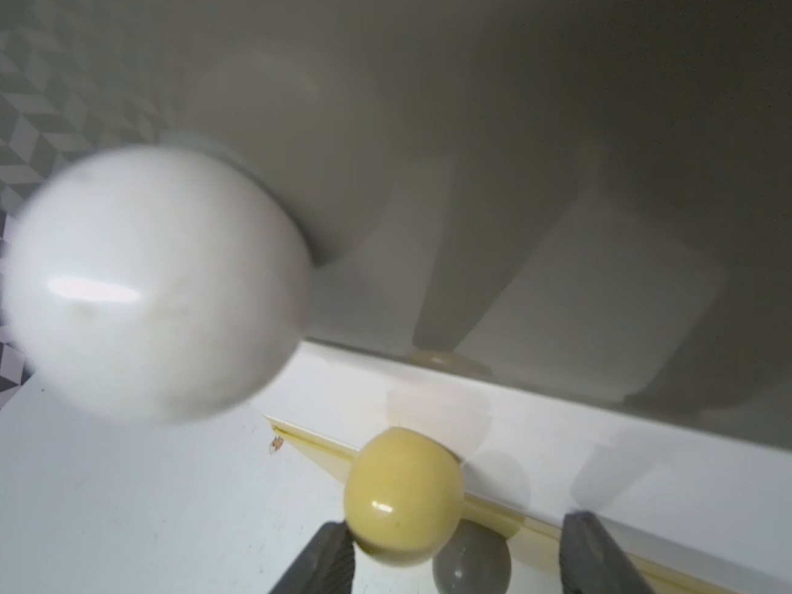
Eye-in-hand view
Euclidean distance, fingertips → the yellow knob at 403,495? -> 1.5 centimetres
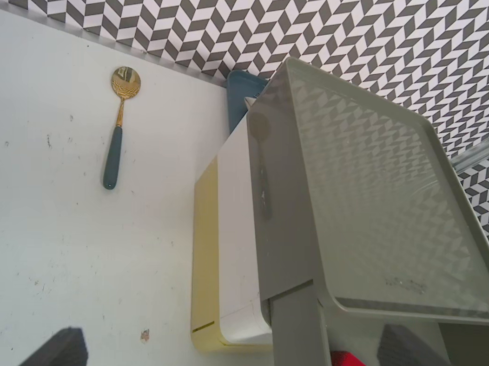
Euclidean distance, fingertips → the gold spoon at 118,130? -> 36.0 centimetres
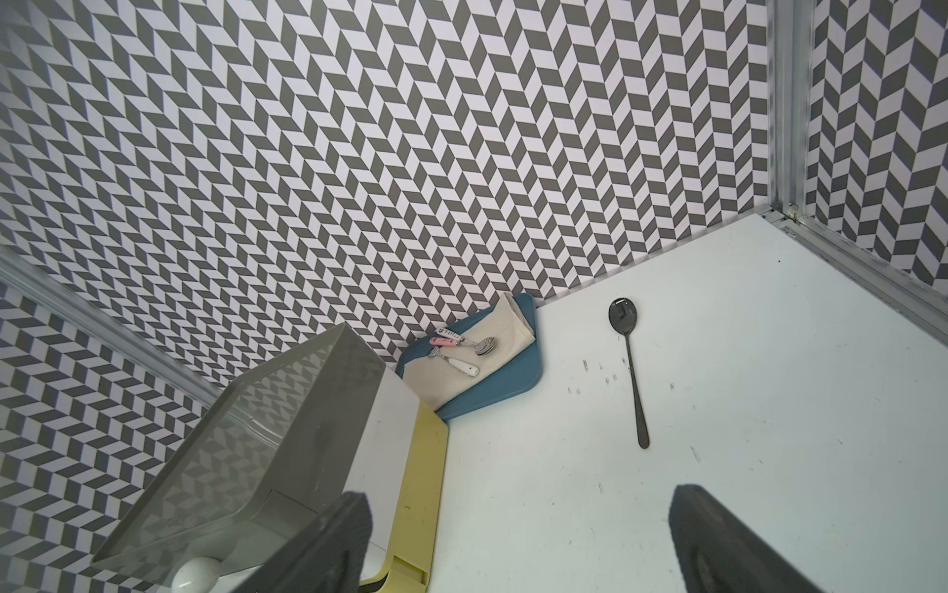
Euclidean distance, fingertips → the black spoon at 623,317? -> 41.1 centimetres
